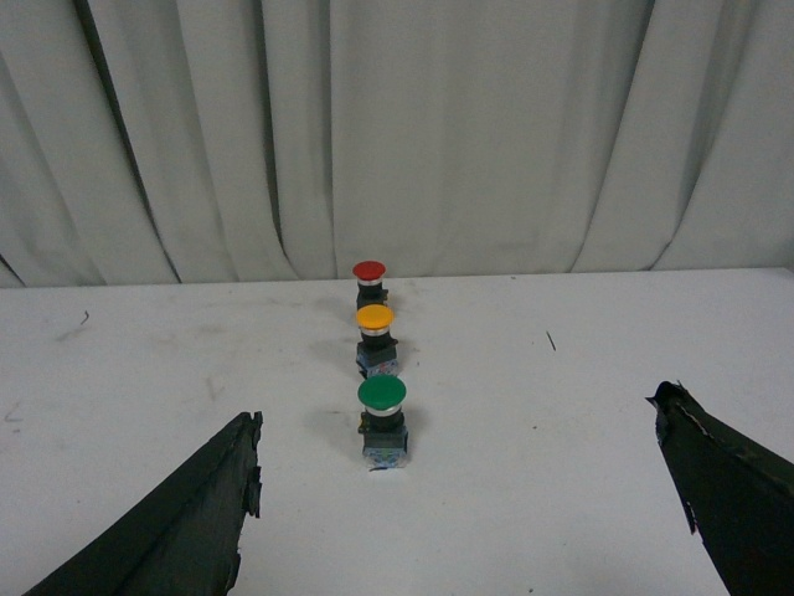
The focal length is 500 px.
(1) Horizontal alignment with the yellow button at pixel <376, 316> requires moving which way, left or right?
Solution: left
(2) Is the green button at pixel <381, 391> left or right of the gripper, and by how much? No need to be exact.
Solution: 2 cm left
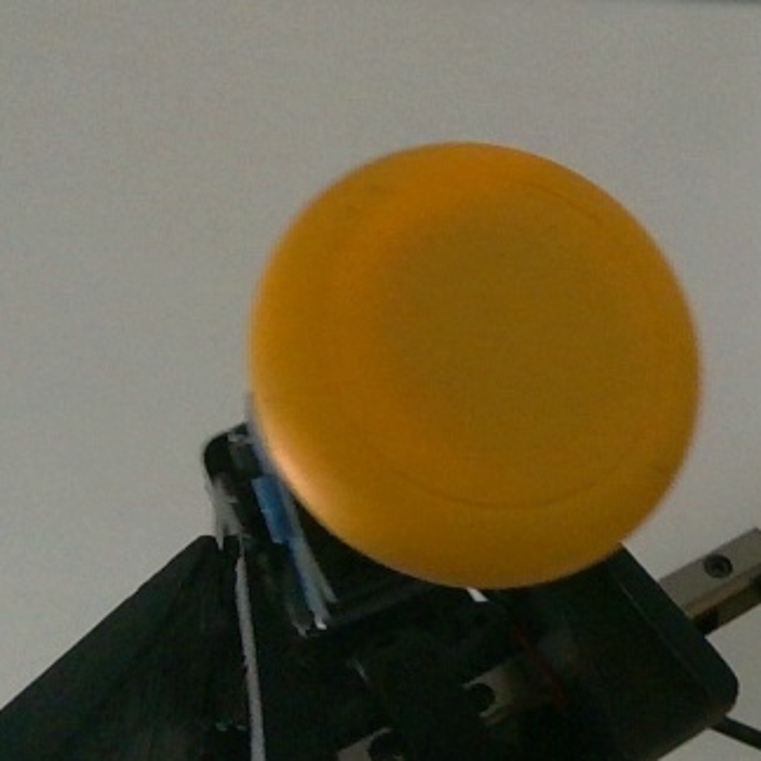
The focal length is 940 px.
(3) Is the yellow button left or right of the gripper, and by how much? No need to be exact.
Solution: 1 cm left
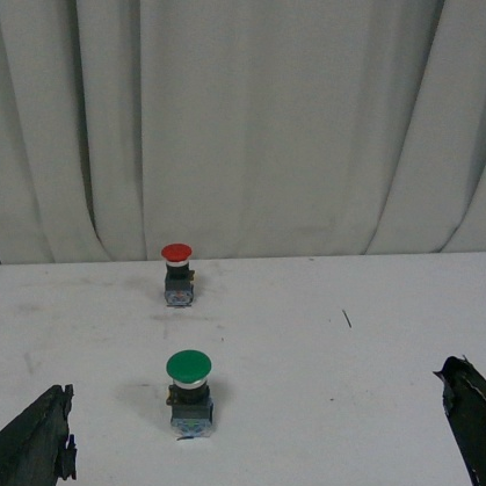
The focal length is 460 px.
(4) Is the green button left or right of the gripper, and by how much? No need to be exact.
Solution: 2 cm left
